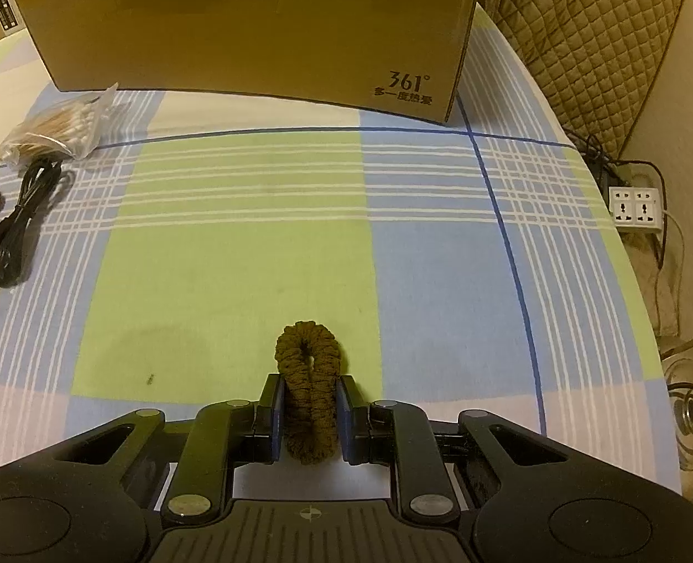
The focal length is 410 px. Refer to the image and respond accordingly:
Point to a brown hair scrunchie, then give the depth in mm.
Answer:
(308, 375), 145 mm

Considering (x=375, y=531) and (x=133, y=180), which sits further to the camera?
(x=133, y=180)

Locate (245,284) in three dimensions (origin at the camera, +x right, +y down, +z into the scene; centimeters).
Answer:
(-4.9, 0.1, 19.9)

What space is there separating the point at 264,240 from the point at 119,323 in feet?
0.28

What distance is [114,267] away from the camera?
20.0cm

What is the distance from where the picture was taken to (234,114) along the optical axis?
262 millimetres

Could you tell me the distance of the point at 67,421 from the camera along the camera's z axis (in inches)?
6.14

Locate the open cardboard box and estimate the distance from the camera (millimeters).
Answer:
(255, 10), 207 millimeters

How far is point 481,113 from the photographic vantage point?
0.28 meters

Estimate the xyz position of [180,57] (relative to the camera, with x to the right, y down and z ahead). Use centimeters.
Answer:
(-11.4, -16.0, 24.5)

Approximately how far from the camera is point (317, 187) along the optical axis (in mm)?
232

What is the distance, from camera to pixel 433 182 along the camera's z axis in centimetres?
23.8

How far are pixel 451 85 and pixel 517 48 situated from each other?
456 millimetres

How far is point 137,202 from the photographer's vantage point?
0.730ft

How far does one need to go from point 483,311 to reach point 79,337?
0.20 meters

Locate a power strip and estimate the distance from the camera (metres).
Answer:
[635, 209], 0.581 metres

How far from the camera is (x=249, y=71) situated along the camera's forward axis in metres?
0.25

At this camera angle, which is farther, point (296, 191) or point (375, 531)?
point (296, 191)

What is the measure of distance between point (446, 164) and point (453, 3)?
0.10m

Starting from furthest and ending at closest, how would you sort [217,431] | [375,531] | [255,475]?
[255,475], [217,431], [375,531]
